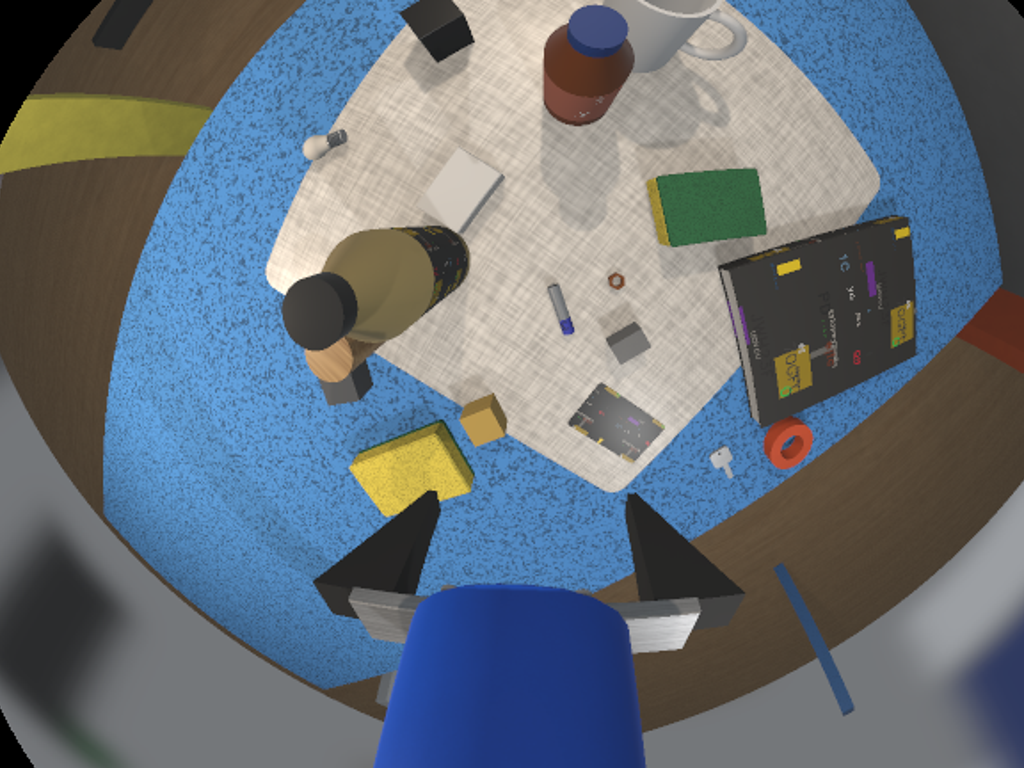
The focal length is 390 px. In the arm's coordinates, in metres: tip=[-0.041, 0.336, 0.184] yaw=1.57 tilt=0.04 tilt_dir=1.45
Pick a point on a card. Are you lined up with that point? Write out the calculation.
Card: at (616, 424)
Going straight down, the gripper lands at: (535, 347)
Offset right in the image ≈ 0.077 m
Offset up in the image ≈ -0.078 m
Image right, in the arm's axes = (cos(yaw), sin(yaw)) = (cos(1.57), sin(1.57)) = (0.001, 1.000)
Image up, in the arm's axes = (-sin(yaw), cos(yaw)) = (-1.000, 0.001)
Move = offset right × image right + offset up × image up = 0.077 × (0.001, 1.000) + (-0.078) × (-1.000, 0.001) = (0.078, 0.077) m
New position = tip + move = (-0.041, 0.336) + (0.078, 0.077) = (0.037, 0.413) m
Distance to move = √(0.078² + 0.077²) = 0.110 m
Lined up (within 0.02 m)? 0.110 ≥ 0.02, so no
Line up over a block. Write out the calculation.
Block: at (484, 420)
Going straight down, the gripper lands at: (535, 347)
Offset right in the image ≈ -0.046 m
Offset up in the image ≈ -0.057 m
Image right, in the arm's axes = (cos(yaw), sin(yaw)) = (cos(1.57), sin(1.57)) = (0.001, 1.000)
Image up, in the arm's axes = (-sin(yaw), cos(yaw)) = (-1.000, 0.001)
Move = offset right × image right + offset up × image up = -0.046 × (0.001, 1.000) + (-0.057) × (-1.000, 0.001) = (0.057, -0.046) m
New position = tip + move = (-0.041, 0.336) + (0.057, -0.046) = (0.016, 0.290) m
Distance to move = √(0.057² + (-0.046)²) = 0.073 m
Lined up before moving (within 0.02 m)? 0.073 ≥ 0.02, so no
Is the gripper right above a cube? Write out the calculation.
Cube: at (349, 386)
Going straight down, the gripper lands at: (535, 347)
Offset right in the image ≈ -0.168 m
Offset up in the image ≈ -0.019 m
Image right, in the arm's axes = (cos(yaw), sin(yaw)) = (cos(1.57), sin(1.57)) = (0.001, 1.000)
Image up, in the arm's axes = (-sin(yaw), cos(yaw)) = (-1.000, 0.001)
Move = offset right × image right + offset up × image up = -0.168 × (0.001, 1.000) + (-0.019) × (-1.000, 0.001) = (0.019, -0.168) m
New position = tip + move = (-0.041, 0.336) + (0.019, -0.168) = (-0.022, 0.168) m
Distance to move = √(0.019² + (-0.168)²) = 0.169 m
Lined up (within 0.02 m)? 0.169 ≥ 0.02, so no
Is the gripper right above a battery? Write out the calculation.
Battery: at (560, 310)
Going straight down, the gripper lands at: (535, 347)
Offset right in the image ≈ 0.021 m
Offset up in the image ≈ 0.035 m
Image right, in the arm's axes = (cos(yaw), sin(yaw)) = (cos(1.57), sin(1.57)) = (0.001, 1.000)
Image up, in the arm's axes = (-sin(yaw), cos(yaw)) = (-1.000, 0.001)
Move = offset right × image right + offset up × image up = 0.021 × (0.001, 1.000) + 0.035 × (-1.000, 0.001) = (-0.035, 0.021) m
New position = tip + move = (-0.041, 0.336) + (-0.035, 0.021) = (-0.076, 0.357) m
Distance to move = √((-0.035)² + 0.021²) = 0.041 m
Lined up (within 0.02 m)? 0.041 ≥ 0.02, so no
